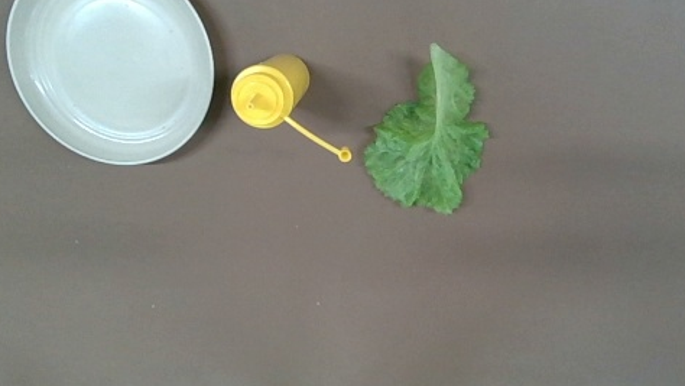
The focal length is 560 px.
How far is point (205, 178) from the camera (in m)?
0.594
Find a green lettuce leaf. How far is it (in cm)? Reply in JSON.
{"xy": [425, 151], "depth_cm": 55.8}
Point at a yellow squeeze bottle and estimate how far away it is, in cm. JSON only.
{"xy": [268, 90], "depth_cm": 40.9}
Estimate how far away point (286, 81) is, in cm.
42.2
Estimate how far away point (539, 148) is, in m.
0.574
